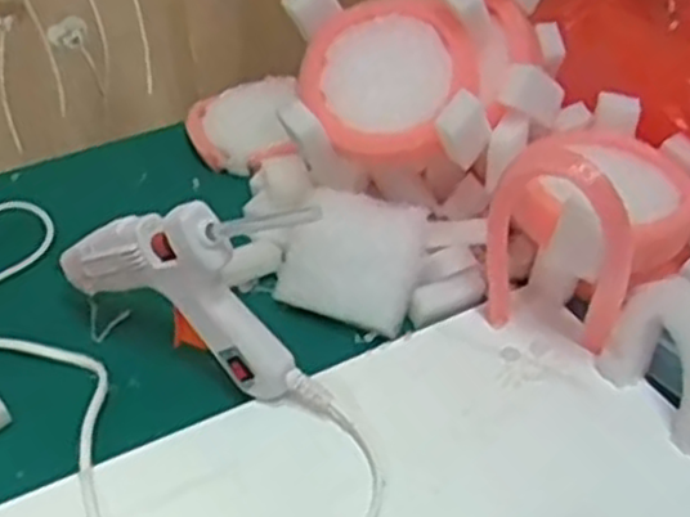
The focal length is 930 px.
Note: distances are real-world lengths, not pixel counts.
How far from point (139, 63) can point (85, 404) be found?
1.299 feet

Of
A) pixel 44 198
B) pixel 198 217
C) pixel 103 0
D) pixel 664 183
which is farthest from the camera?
pixel 103 0

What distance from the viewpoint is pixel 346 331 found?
539 millimetres

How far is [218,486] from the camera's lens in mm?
457

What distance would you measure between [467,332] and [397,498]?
12.1cm

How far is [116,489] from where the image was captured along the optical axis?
1.484ft

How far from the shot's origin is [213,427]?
0.484 meters

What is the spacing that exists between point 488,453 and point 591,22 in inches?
13.07

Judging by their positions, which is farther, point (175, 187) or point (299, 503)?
point (175, 187)

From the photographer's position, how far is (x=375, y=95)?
1.747 feet

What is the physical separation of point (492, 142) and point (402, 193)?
9.8 centimetres

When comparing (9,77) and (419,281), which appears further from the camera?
(9,77)

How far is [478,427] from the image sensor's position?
477 millimetres

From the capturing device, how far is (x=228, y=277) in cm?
58.0

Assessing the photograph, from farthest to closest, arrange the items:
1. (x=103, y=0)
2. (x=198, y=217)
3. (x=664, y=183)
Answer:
(x=103, y=0) > (x=664, y=183) > (x=198, y=217)

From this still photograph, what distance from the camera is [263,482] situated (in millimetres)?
460

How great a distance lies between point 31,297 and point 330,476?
25.5 centimetres

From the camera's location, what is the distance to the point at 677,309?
18.36 inches

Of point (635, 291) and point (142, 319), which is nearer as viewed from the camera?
point (635, 291)

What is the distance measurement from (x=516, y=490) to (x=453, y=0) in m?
0.269

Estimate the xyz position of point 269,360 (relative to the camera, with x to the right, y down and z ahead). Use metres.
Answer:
(-0.039, 0.053, 0.480)

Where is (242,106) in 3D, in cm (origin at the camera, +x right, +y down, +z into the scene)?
(-7.5, -11.2, 68.6)

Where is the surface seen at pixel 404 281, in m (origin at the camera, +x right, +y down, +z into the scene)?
(0.034, 0.013, 0.532)
